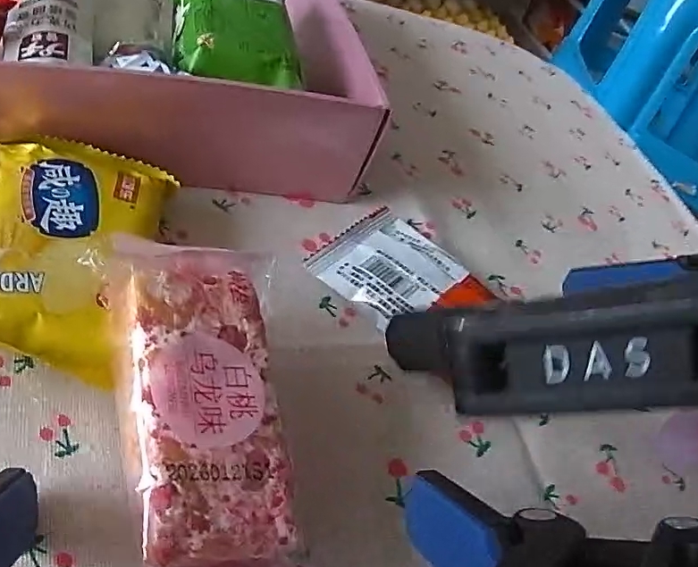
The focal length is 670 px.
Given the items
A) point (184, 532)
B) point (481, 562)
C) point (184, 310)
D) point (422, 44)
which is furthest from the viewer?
point (422, 44)

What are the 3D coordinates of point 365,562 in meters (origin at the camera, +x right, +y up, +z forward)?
(0.006, -0.070, 0.159)

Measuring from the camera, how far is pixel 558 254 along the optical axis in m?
0.282

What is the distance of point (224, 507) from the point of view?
131 mm

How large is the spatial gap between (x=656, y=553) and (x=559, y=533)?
1.7 cm

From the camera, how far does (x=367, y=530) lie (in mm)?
165

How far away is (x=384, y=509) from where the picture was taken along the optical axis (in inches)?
6.77

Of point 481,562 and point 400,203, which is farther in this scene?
point 400,203

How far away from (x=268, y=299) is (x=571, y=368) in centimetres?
10.9

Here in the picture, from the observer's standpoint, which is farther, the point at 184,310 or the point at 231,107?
the point at 231,107

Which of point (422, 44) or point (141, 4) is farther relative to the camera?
point (422, 44)

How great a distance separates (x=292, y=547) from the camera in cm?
13.5

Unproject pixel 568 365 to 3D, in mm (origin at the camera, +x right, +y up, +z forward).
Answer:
(41, -14, 117)

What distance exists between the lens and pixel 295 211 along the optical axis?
24.2 cm

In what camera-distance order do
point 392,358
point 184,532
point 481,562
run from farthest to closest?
point 392,358
point 184,532
point 481,562

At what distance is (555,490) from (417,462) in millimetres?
49

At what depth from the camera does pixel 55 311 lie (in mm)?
155

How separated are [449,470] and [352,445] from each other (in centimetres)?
3.1

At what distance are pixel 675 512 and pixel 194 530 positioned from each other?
6.79 inches

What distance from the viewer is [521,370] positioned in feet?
0.407

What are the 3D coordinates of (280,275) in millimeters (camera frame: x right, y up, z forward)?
(-22, 3, 217)

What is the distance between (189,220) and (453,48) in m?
0.253

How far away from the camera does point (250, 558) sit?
132 millimetres
